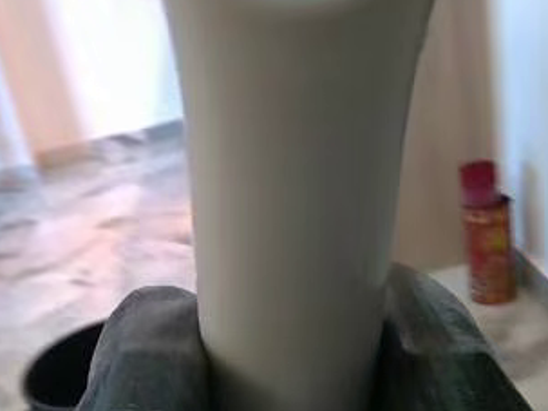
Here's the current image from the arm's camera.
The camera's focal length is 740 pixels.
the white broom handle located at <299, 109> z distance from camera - 63 millimetres
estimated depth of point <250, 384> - 76 millimetres
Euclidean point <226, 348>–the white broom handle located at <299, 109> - 28 millimetres
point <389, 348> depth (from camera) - 81 millimetres
